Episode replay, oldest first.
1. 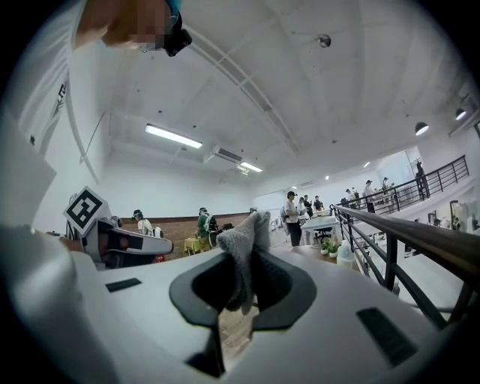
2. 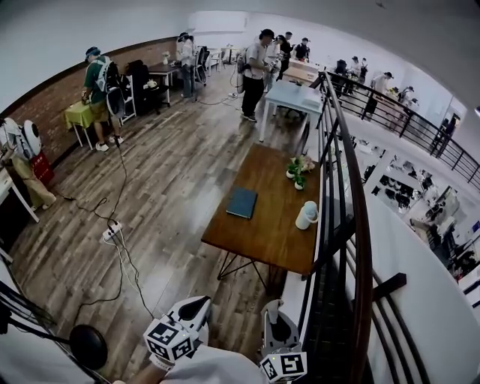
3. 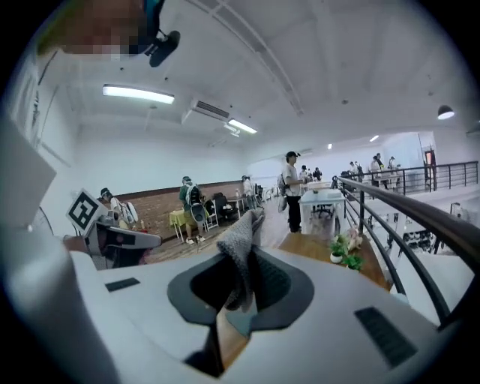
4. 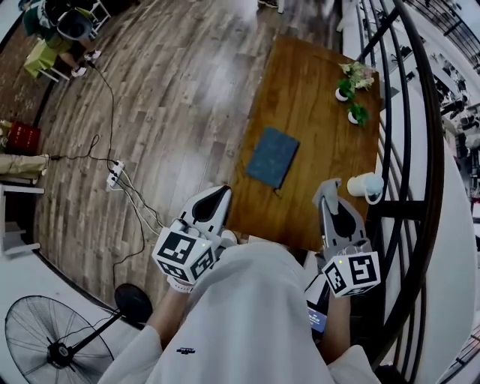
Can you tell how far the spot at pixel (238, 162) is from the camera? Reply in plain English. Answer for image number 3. Around 4.79 meters.
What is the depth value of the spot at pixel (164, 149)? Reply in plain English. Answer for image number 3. Around 2.57 meters.
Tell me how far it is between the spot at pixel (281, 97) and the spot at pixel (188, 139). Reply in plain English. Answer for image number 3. Looks like 2.94 meters.
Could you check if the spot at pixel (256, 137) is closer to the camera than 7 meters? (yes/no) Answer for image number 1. yes
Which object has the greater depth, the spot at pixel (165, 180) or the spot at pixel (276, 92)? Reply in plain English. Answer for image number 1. The spot at pixel (165, 180) lies farther out.
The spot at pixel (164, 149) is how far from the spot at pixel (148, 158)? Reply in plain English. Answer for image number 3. Just about 0.48 meters.
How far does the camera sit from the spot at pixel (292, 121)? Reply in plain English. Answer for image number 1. 2.75 meters from the camera.
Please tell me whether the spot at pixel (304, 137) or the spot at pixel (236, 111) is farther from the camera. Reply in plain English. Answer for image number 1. Farther: the spot at pixel (304, 137)
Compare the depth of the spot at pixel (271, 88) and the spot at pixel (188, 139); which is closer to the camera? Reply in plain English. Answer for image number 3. The spot at pixel (271, 88) is nearer the lens.
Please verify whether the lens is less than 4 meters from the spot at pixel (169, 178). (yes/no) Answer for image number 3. yes
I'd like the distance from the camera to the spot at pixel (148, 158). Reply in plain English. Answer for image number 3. The camera is 2.27 meters from the spot at pixel (148, 158).
